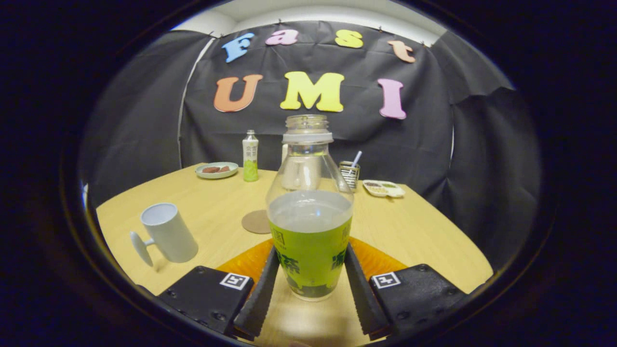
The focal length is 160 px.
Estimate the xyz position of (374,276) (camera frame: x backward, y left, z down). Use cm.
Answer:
(-6.7, -3.6, 6.8)

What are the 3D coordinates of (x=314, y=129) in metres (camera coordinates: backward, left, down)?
(-0.096, -0.001, -0.035)

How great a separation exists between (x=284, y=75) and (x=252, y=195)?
743 millimetres

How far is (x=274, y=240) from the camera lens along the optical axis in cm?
10.3

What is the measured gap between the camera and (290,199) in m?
0.092

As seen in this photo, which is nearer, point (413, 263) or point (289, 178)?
point (289, 178)

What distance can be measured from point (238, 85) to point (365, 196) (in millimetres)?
953

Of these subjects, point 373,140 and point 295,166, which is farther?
point 373,140

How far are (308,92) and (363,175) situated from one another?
1.899 feet

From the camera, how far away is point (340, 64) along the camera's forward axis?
0.632 m

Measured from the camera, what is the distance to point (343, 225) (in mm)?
95

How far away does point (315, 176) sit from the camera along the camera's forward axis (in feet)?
0.312

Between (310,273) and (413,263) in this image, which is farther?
(413,263)

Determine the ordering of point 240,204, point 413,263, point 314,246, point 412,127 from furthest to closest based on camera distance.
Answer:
point 412,127 → point 240,204 → point 413,263 → point 314,246

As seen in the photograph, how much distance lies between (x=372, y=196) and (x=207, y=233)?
1.624ft

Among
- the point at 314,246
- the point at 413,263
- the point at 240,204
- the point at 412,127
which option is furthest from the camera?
the point at 412,127

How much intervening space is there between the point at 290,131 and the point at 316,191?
48 mm

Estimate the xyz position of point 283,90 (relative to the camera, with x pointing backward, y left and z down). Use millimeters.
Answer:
(-694, 156, -527)

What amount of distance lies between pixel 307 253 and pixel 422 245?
11.77 inches

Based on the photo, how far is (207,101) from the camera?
70.1 cm

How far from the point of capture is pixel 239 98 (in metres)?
0.706

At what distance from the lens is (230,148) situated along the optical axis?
0.781 meters

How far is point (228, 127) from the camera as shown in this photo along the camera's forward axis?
0.750m
